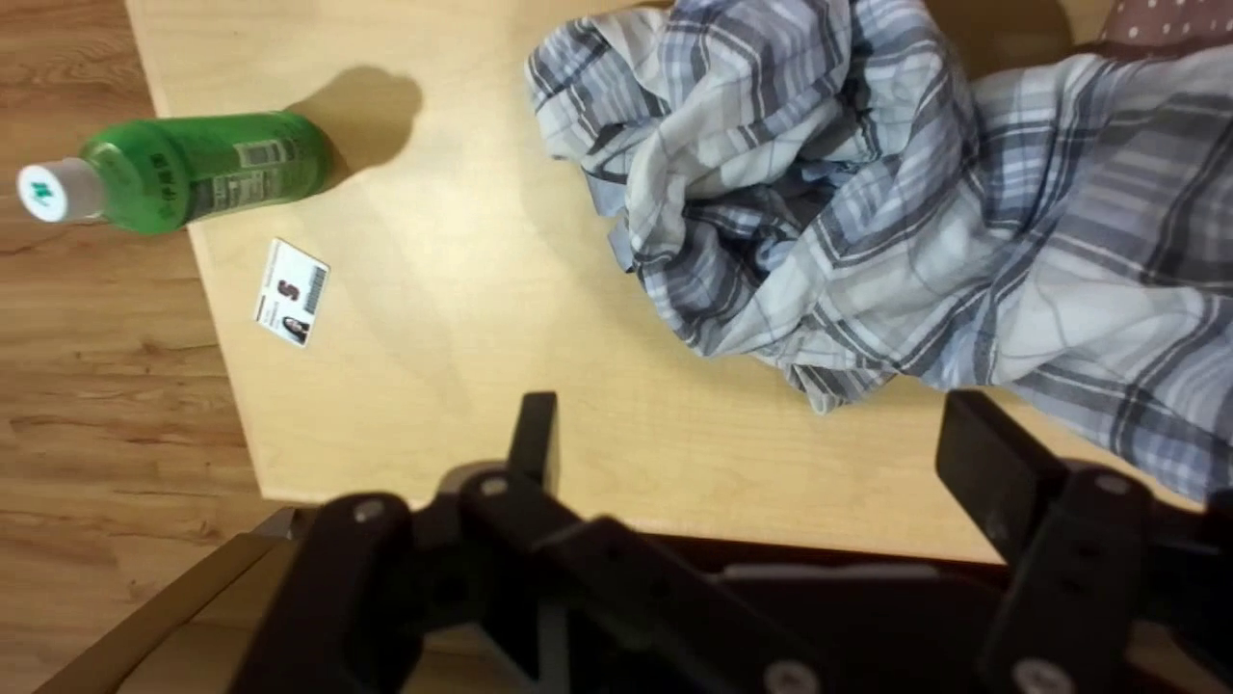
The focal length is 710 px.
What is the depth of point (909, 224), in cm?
34.8
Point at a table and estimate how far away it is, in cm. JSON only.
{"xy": [424, 385], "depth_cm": 61.0}
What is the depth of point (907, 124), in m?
0.348
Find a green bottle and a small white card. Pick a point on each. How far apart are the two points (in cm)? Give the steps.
Green bottle: at (222, 163), depth: about 44.8 cm
Small white card: at (291, 291), depth: about 61.0 cm
Offset across the image: about 7.5 cm
Depth offset = 61.0 - 44.8 = 16.2 cm
Distance = sqrt(offset across the image^2 + depth offset^2) = sqrt(7.5^2 + 16.2^2) = 17.9 cm
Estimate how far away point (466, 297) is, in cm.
57.1
